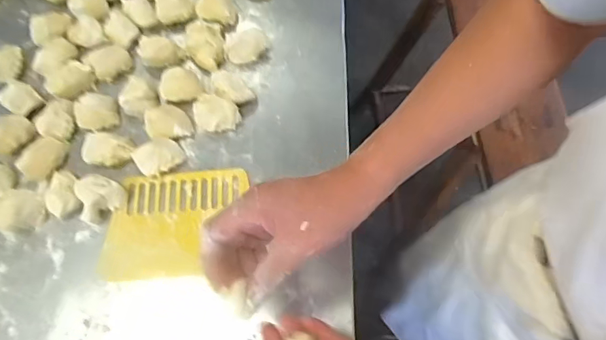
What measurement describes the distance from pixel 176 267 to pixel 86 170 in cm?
16.9

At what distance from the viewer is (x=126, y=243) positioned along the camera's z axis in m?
0.488

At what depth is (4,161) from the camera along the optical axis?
53.6cm

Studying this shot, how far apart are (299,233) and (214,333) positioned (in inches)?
7.29

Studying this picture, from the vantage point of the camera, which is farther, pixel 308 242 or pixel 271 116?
pixel 271 116

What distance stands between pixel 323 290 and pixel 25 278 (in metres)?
0.327

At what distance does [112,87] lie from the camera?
22.66 inches

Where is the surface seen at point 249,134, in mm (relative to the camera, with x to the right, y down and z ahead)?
(-64, -43, 538)

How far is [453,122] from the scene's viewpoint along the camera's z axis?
38.3 cm

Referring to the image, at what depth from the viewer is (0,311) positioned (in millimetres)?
467

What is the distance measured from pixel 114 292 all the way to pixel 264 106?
268mm

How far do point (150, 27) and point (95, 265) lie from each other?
1.035 ft

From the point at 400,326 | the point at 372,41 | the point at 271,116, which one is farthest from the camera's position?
the point at 372,41

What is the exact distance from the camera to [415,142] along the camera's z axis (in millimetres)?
374

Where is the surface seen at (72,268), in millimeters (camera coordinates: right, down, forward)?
(-247, 106, 481)

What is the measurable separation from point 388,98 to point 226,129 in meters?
0.926

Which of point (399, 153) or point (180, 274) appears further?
point (180, 274)

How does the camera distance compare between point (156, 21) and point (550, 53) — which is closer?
point (550, 53)

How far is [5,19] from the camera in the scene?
62.6 centimetres

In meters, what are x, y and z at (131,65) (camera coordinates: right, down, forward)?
(-0.223, -0.135, 0.582)

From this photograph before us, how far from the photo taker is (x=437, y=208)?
1014mm

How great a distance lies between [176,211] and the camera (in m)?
0.497

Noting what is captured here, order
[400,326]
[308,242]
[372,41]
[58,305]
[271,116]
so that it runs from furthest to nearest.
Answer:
[372,41] → [400,326] → [271,116] → [58,305] → [308,242]
